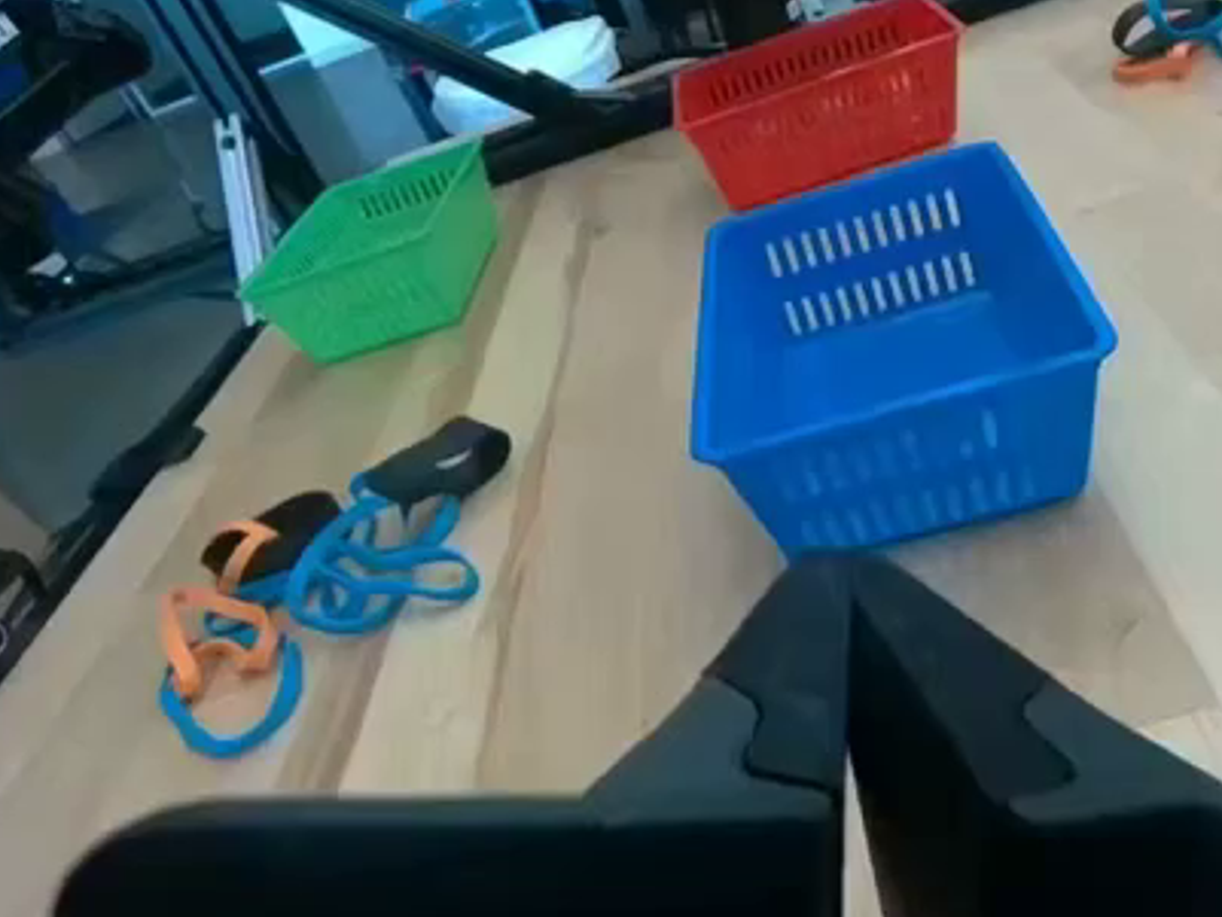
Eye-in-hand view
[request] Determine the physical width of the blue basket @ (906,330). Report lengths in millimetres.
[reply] Around 113 mm, I'd say.
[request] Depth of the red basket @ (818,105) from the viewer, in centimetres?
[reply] Around 49.5 cm.
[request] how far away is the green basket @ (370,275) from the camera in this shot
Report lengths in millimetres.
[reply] That's 508 mm.
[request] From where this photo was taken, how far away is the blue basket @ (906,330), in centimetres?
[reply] Estimated at 38.2 cm.
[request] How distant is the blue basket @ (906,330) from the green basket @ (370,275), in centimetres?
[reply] Roughly 28.8 cm.
